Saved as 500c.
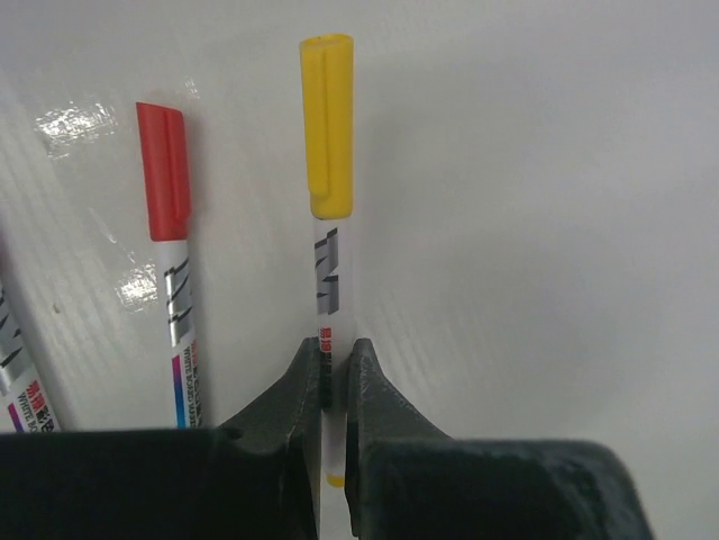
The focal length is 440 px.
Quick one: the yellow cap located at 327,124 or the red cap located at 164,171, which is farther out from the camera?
the red cap
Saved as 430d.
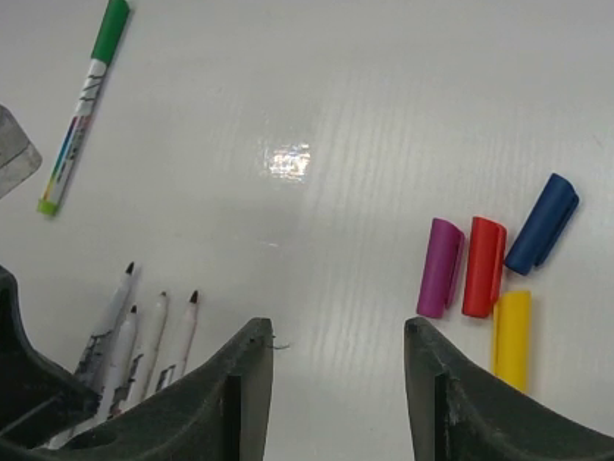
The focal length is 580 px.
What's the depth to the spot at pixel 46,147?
about 15.0 in
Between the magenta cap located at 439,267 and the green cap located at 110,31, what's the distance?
about 10.3 in
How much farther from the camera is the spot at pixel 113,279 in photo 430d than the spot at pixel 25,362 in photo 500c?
7.7 in
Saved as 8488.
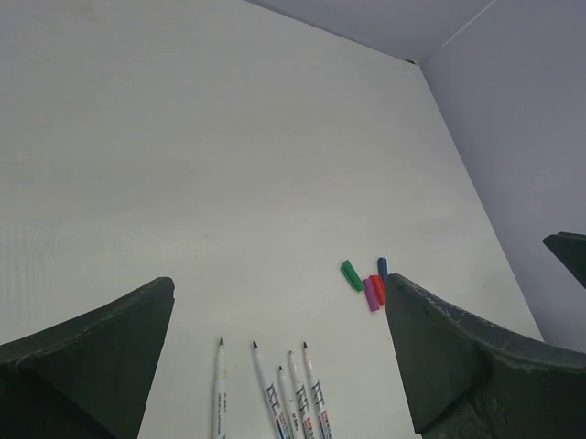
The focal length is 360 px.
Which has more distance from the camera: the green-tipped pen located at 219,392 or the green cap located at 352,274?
the green cap
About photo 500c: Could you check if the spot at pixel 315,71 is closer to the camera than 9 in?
yes
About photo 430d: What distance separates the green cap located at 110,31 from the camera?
about 14.6 in
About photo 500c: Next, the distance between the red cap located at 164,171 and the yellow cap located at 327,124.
about 2.3 in
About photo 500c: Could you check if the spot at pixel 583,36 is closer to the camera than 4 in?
no
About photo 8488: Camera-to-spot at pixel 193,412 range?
about 11.5 in
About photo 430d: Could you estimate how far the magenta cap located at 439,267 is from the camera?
about 9.4 in
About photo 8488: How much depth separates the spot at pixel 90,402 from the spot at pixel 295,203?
about 14.3 in
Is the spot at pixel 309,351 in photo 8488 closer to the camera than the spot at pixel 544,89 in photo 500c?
no
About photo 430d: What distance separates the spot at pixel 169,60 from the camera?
about 13.9 in
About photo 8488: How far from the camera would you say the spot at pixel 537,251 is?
about 28.6 in
